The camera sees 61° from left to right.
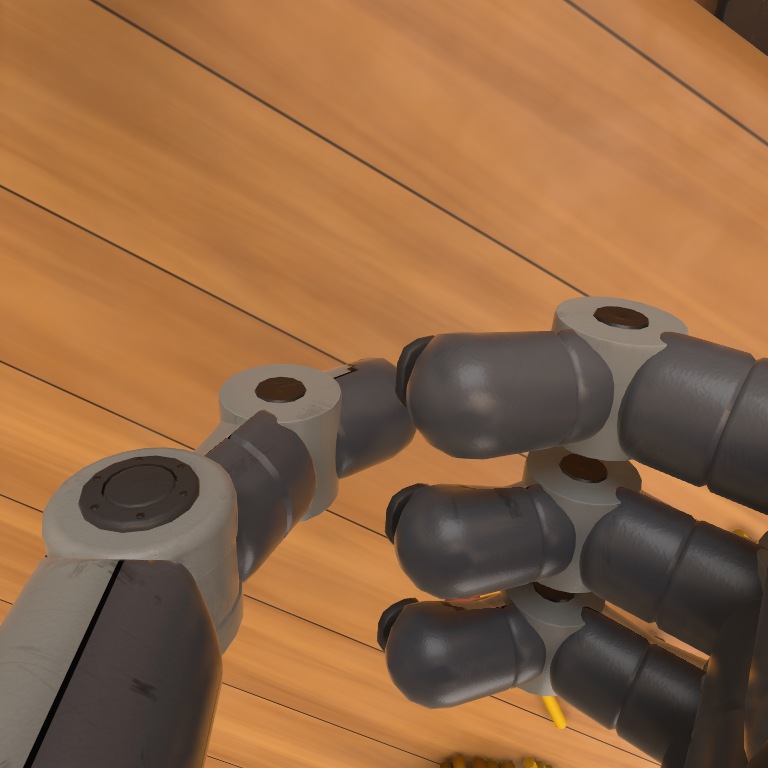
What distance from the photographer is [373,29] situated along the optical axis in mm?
278

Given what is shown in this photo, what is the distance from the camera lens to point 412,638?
12.5 cm

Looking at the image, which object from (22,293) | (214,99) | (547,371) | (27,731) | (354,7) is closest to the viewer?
(27,731)

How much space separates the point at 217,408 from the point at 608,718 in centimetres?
29.5

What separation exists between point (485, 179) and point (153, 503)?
25.4cm

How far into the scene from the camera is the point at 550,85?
286 mm

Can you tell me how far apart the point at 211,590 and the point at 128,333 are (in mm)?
285

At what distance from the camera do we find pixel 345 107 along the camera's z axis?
294 millimetres

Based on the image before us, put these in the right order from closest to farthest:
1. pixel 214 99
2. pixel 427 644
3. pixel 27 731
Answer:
pixel 27 731, pixel 427 644, pixel 214 99

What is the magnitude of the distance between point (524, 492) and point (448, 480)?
287 mm

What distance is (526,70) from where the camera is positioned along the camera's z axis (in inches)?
11.16

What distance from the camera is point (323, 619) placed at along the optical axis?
0.465 metres

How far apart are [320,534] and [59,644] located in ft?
1.167

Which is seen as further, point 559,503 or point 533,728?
point 533,728

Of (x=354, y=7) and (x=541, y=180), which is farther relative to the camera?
(x=541, y=180)

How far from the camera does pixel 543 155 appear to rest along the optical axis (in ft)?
0.987

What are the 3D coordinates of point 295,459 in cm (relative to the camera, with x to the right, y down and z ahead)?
(-1.7, 1.4, 12.3)

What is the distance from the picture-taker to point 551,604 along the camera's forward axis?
0.131m

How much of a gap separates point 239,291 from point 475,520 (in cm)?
25.9

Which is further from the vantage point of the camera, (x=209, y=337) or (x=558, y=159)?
(x=209, y=337)

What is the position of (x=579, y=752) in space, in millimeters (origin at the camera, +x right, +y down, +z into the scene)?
(162, 305, 534)

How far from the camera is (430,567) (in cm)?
10.8

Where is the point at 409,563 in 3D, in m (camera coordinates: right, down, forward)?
(0.004, 0.031, 0.111)
